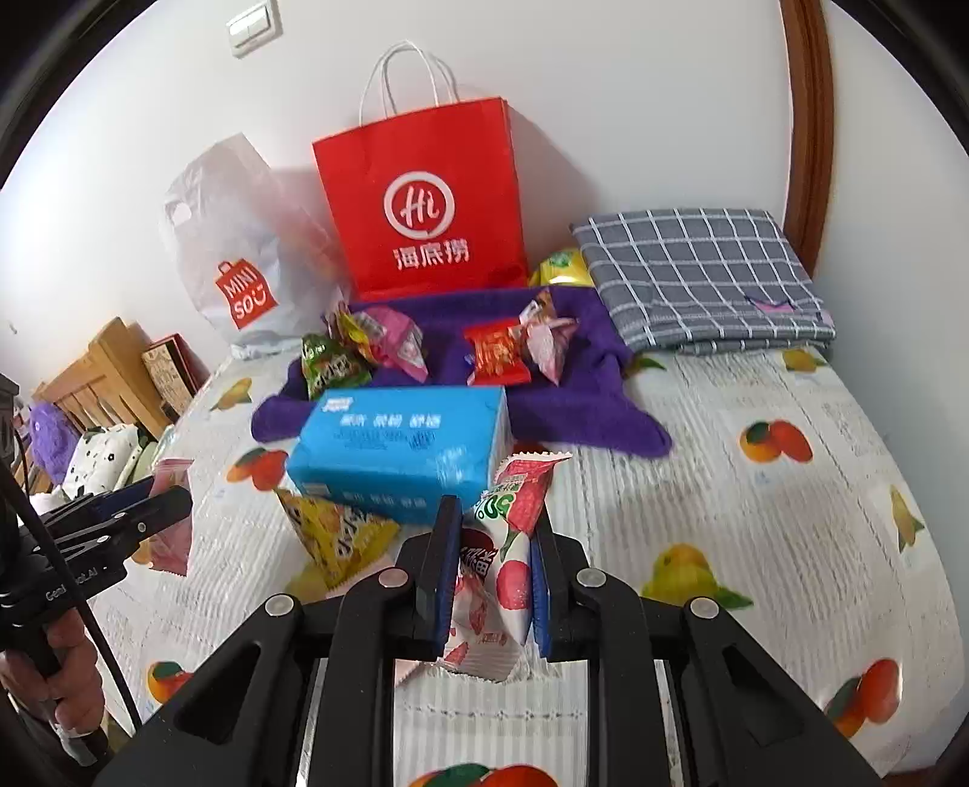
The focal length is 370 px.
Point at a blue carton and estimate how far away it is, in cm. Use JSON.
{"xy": [385, 452], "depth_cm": 23.5}
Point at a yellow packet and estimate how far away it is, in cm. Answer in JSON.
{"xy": [344, 539], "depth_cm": 22.3}
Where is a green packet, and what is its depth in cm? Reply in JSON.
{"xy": [331, 364], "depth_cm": 36.6}
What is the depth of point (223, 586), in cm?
22.0
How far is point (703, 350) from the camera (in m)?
0.35
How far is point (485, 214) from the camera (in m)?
0.38
